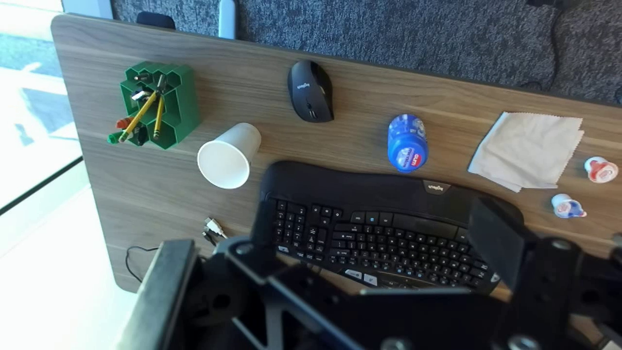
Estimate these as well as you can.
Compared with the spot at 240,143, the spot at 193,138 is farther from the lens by 12.1 centimeters.
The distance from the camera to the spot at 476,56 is 117.5 centimeters.
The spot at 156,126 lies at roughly 56.0 centimeters from the camera.
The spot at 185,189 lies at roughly 75.5 centimeters from the camera.
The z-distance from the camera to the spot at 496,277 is 62.7 centimeters.
